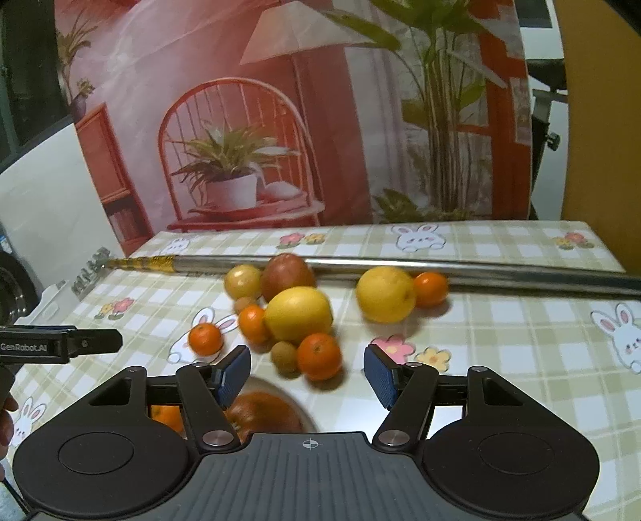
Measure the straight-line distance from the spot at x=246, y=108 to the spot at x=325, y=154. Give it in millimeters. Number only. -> 208
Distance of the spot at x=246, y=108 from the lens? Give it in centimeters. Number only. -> 58.2
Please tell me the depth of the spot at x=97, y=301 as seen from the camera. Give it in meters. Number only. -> 0.464
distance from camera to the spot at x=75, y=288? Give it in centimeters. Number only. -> 59.6
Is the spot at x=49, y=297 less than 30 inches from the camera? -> no
